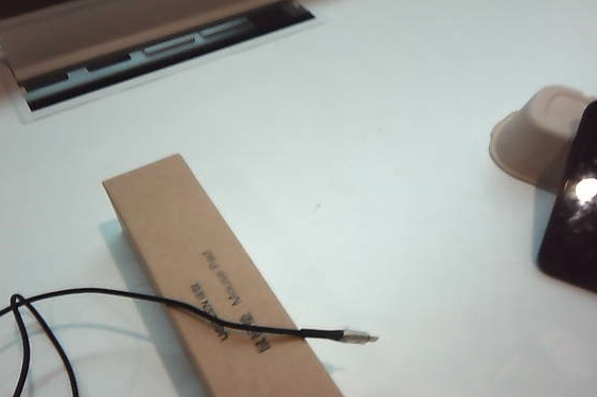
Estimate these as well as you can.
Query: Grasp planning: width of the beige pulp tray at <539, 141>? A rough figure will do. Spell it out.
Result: Seven centimetres
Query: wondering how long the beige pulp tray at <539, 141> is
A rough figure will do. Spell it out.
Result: Ten centimetres
